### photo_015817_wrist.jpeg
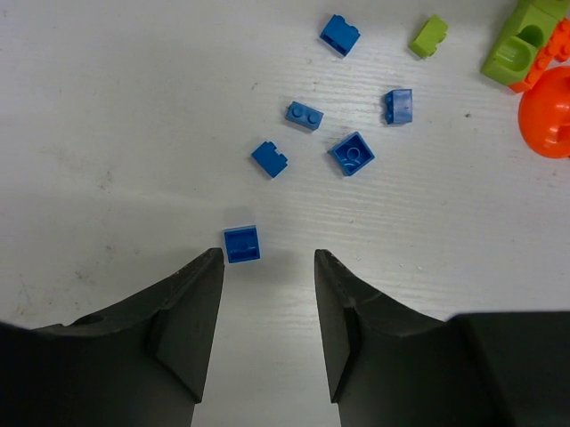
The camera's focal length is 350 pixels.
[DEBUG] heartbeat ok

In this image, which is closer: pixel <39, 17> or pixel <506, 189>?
pixel <39, 17>

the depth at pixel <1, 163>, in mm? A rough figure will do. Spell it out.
one hundred sixty-one millimetres

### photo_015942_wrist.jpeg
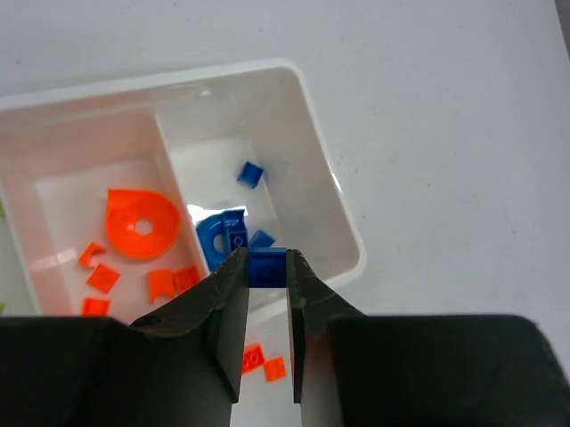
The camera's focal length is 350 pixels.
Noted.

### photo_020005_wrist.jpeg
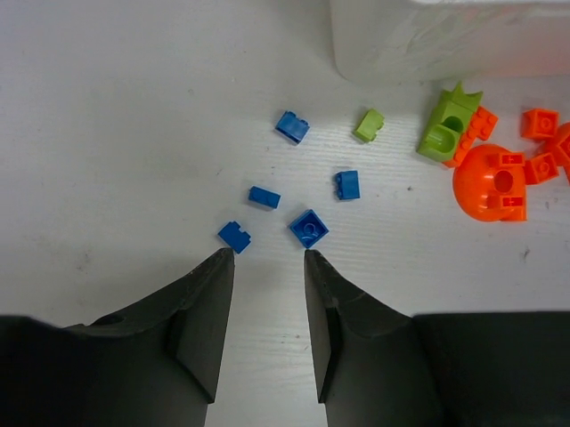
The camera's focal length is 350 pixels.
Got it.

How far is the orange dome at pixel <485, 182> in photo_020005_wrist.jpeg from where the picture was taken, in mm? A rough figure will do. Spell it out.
two hundred millimetres

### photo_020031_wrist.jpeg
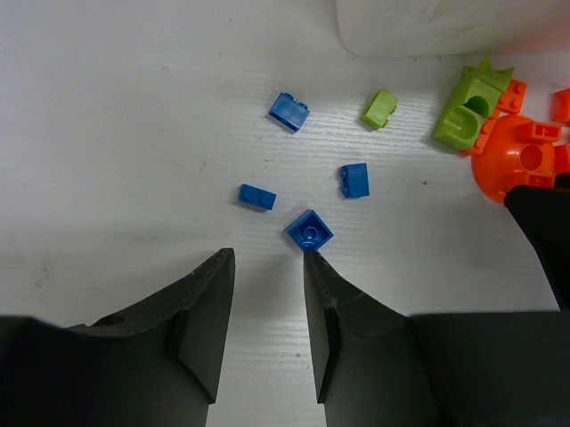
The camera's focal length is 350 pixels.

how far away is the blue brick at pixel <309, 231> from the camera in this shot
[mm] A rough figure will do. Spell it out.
one hundred sixty-two millimetres

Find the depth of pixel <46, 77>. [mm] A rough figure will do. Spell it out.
one hundred forty-six millimetres

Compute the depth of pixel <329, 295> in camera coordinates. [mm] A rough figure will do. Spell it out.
ninety-four millimetres

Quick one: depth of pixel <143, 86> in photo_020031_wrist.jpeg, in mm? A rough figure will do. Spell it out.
one hundred fifty-two millimetres

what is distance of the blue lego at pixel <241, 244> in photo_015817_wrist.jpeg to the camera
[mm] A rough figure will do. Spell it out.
one hundred seventy-two millimetres

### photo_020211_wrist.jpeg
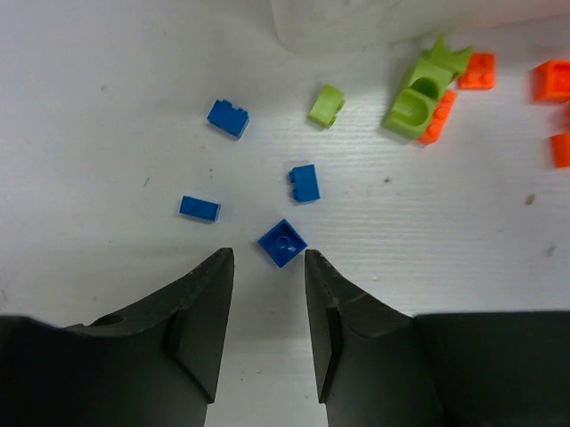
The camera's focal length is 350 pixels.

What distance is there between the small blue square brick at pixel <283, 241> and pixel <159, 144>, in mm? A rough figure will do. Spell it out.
seventy-one millimetres

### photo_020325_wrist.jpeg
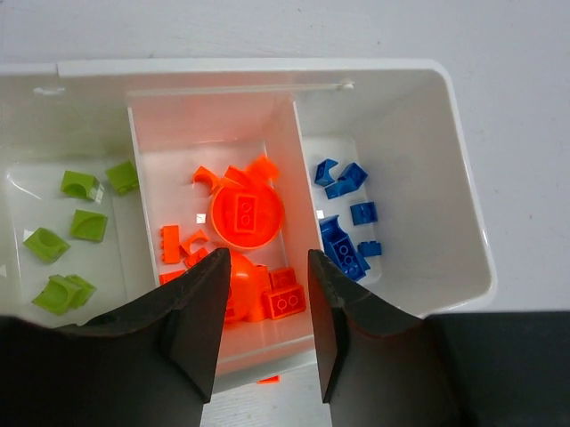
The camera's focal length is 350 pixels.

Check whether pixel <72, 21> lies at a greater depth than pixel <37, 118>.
yes

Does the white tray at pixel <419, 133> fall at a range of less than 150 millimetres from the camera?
no

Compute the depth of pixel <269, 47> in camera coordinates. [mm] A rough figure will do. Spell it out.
two hundred seventy-two millimetres

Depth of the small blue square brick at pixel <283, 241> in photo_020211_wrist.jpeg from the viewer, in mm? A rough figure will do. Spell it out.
one hundred fifty-eight millimetres

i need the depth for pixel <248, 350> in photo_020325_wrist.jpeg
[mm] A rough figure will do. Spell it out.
one hundred sixty-five millimetres

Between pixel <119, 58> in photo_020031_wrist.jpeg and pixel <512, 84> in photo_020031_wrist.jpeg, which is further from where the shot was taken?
pixel <512, 84> in photo_020031_wrist.jpeg

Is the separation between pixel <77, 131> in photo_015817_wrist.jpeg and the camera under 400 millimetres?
yes

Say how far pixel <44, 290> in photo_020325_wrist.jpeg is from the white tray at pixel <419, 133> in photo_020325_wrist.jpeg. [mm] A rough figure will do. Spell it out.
two hundred thirty-six millimetres

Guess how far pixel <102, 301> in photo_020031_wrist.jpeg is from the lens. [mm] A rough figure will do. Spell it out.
one hundred fifty-five millimetres

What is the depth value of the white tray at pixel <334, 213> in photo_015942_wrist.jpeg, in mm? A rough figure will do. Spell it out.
two hundred twenty millimetres

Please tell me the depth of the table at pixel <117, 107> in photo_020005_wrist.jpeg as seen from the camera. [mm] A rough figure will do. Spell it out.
one hundred eighty-one millimetres

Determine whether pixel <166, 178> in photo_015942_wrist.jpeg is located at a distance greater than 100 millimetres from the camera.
yes

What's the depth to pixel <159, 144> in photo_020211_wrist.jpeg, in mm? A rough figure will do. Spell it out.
one hundred fifty-seven millimetres

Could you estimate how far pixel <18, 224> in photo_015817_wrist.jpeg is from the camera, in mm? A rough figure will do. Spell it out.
one hundred sixty-six millimetres

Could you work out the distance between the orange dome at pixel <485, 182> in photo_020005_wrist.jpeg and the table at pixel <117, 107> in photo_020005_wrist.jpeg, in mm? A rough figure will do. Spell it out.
two hundred eight millimetres

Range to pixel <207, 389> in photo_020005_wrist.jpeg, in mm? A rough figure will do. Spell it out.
one hundred millimetres

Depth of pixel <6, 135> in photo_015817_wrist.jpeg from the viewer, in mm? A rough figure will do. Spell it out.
one hundred sixty millimetres

